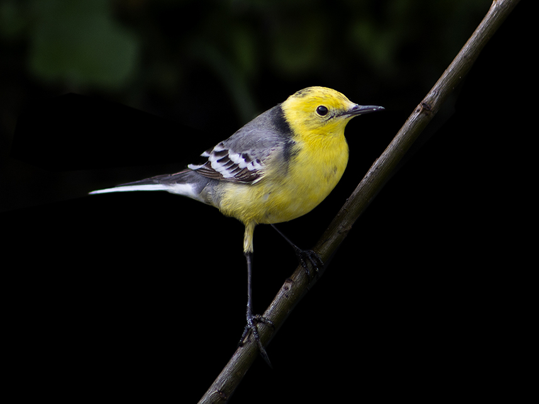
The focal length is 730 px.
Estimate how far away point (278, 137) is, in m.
0.296
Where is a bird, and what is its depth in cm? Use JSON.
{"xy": [270, 172], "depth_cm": 29.2}
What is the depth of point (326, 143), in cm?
28.7
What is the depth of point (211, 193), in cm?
31.3
